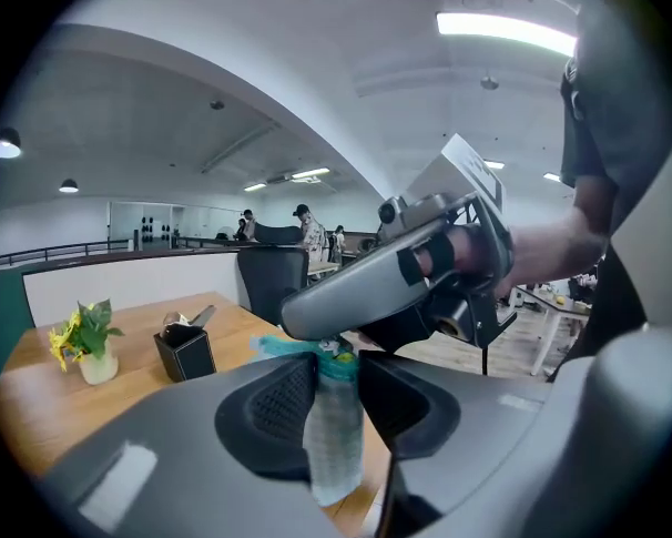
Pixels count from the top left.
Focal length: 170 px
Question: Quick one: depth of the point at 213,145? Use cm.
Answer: 304 cm or so.

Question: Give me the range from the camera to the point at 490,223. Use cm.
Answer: 9 cm, roughly.

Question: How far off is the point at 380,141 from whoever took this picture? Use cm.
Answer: It's 287 cm away.

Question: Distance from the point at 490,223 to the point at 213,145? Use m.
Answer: 5.28 m or so.

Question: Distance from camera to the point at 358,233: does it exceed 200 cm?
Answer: Yes

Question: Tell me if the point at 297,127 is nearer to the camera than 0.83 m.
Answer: No

